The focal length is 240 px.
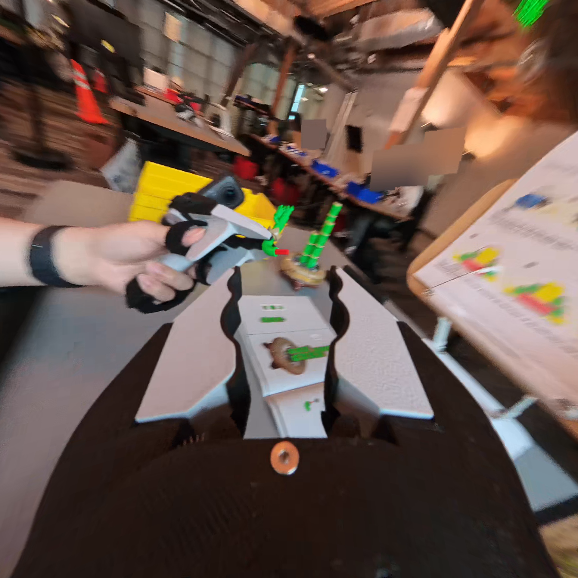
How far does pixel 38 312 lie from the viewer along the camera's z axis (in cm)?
27.8

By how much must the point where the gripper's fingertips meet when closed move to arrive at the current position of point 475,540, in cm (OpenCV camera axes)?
(3.2, 5.5, -11.3)

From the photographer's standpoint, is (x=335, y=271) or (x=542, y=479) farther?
(x=542, y=479)

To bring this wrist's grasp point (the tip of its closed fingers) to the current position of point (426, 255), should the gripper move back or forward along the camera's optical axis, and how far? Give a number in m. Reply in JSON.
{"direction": "forward", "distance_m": 0.281}

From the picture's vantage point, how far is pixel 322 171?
2.894 meters

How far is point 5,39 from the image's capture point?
11.330ft

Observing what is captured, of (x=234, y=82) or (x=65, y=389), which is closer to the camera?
(x=65, y=389)

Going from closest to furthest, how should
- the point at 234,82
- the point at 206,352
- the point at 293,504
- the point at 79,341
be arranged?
the point at 293,504 → the point at 206,352 → the point at 79,341 → the point at 234,82

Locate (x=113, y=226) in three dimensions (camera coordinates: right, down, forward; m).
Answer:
(-0.165, -0.059, 0.228)

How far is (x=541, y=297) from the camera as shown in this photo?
310 mm

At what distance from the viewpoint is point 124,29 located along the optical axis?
4.581 m

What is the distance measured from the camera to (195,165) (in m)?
3.006

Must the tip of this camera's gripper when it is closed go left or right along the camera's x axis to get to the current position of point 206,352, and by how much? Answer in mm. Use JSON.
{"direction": "left", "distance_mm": 25}

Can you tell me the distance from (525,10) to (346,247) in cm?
310.6

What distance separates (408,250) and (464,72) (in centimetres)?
382.3

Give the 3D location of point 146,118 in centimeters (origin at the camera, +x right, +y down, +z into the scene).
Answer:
(-76.3, -91.1, 129.5)

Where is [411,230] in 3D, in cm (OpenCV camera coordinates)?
(142.0, -67.7, 282.0)

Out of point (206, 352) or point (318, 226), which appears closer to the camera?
point (206, 352)

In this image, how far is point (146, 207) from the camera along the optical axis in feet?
1.407

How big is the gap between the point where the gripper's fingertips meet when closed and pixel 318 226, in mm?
3649

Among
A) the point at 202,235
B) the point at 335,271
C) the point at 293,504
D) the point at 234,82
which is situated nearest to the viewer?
the point at 293,504

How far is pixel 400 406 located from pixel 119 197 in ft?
2.380

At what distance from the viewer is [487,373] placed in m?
1.992

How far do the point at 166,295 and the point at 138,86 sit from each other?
13.835ft

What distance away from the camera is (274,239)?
0.670 ft

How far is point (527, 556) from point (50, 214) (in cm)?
63.7
